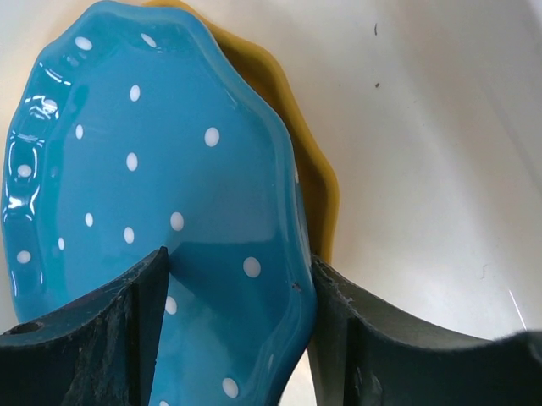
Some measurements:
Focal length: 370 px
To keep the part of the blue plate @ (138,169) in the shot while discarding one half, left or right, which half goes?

right

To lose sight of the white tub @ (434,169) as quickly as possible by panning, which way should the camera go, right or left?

left

